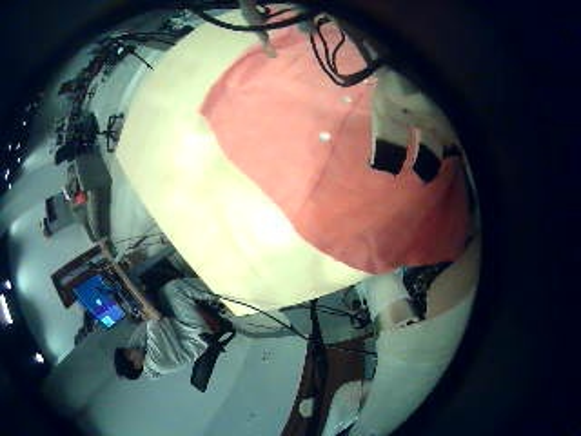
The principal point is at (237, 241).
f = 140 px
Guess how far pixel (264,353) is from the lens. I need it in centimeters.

136.7 cm

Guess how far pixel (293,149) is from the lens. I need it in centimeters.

15.2 cm

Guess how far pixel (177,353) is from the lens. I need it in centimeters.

77.7 cm

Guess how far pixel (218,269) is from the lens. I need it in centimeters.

36.6 cm

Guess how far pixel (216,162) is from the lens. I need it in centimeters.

23.7 cm

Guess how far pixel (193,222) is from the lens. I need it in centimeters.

32.9 cm

